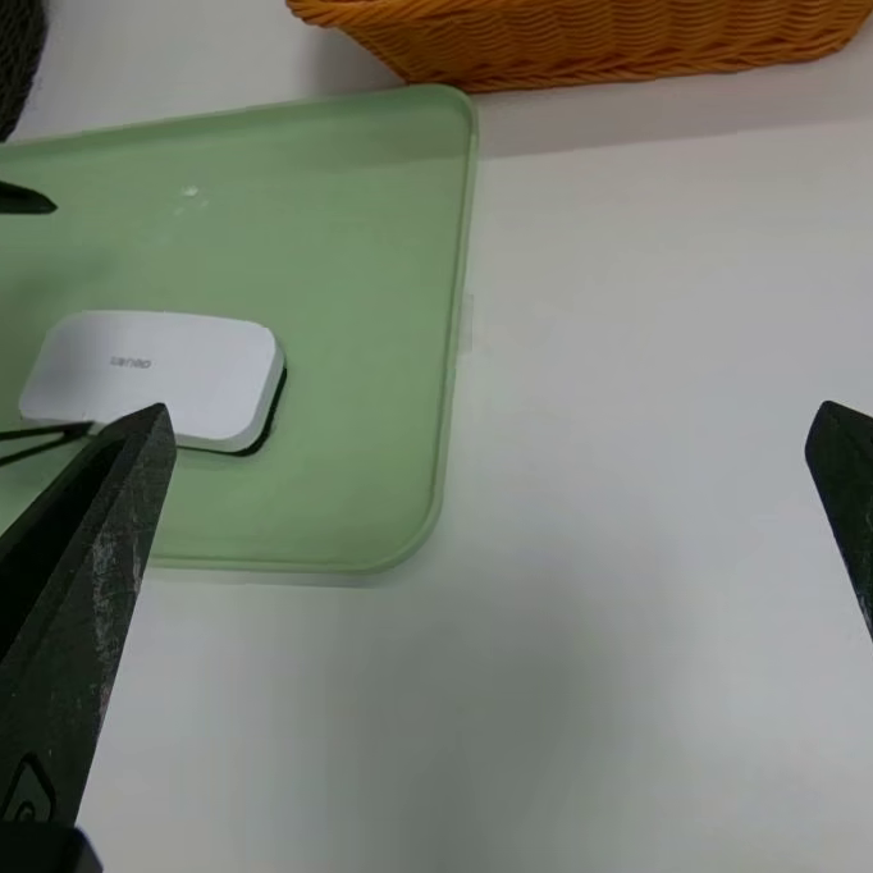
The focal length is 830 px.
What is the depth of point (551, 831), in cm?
28.8
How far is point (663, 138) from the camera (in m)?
0.40
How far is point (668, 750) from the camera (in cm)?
28.9
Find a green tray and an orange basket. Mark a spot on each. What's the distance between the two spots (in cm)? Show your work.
Green tray: pixel (270, 215), depth ≈ 44.1 cm
Orange basket: pixel (487, 46), depth ≈ 40.0 cm
Difference across the image ≈ 13.2 cm
Depth difference = 44.1 − 40.0 = 4.1 cm
Distance = √(difference across the image² + depth difference²) = √(13.2² + 4.1²) = 13.8 cm
